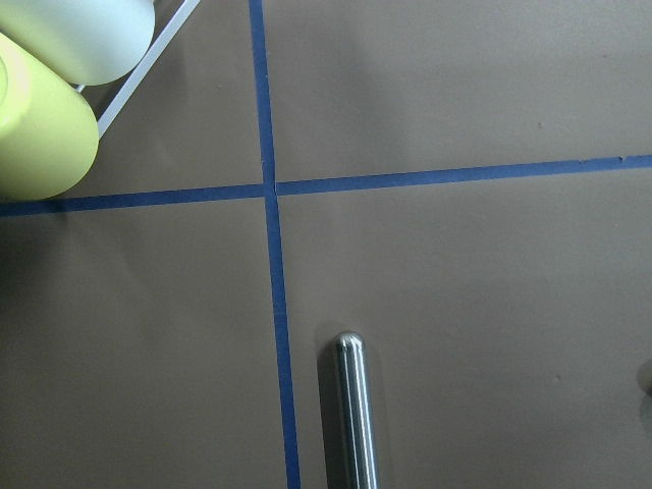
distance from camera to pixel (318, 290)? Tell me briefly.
The z-distance from the camera to pixel (318, 290) is 35.4 cm.
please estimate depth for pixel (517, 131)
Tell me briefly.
In camera coordinates, pixel (517, 131) has a depth of 35.4 cm.
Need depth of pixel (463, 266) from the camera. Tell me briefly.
From where the picture was taken, pixel (463, 266) is about 35.5 cm away.
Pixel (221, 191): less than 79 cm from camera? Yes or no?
Yes.
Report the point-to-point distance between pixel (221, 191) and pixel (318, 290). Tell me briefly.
The distance from pixel (221, 191) to pixel (318, 290) is 10.3 cm.
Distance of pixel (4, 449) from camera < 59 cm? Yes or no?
Yes.
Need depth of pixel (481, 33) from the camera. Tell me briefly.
The distance from the camera to pixel (481, 33) is 35.2 cm.
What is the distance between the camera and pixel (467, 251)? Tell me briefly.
Pixel (467, 251) sits 35.5 cm from the camera.
